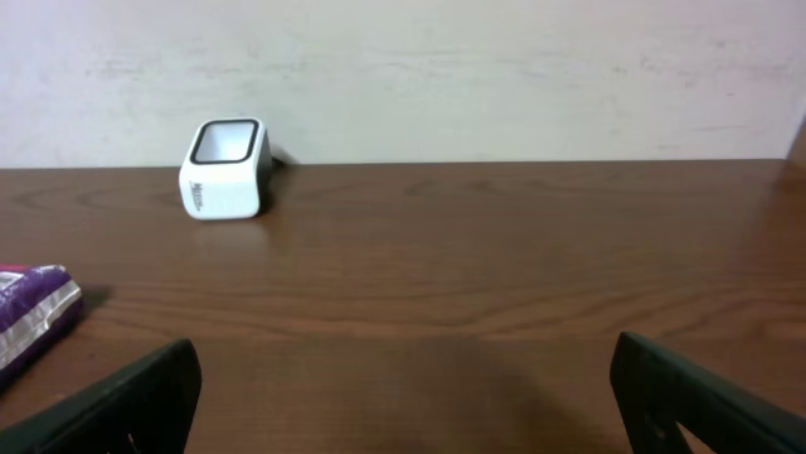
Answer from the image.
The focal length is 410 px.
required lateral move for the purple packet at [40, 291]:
left
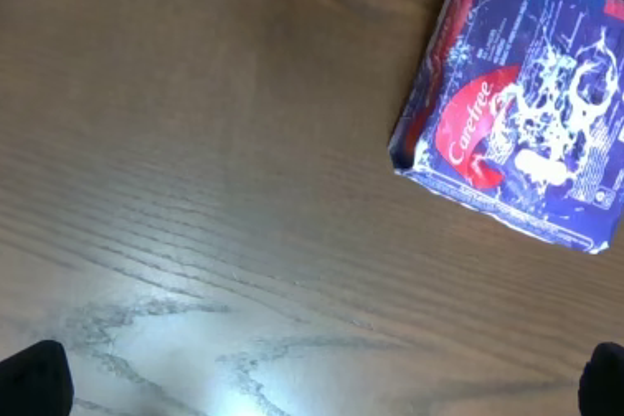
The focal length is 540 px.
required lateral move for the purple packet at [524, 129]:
right
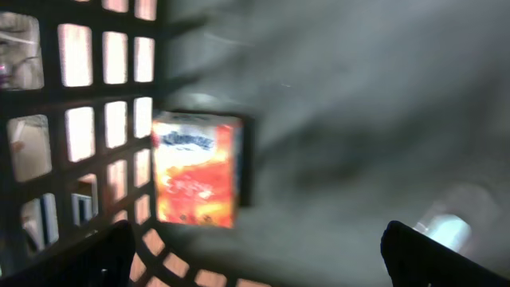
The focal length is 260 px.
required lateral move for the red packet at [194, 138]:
left
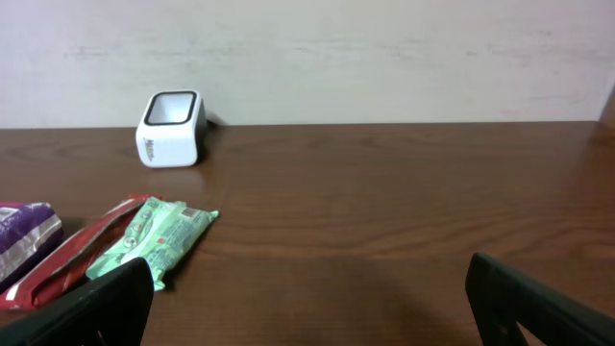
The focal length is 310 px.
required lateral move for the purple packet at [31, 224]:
left
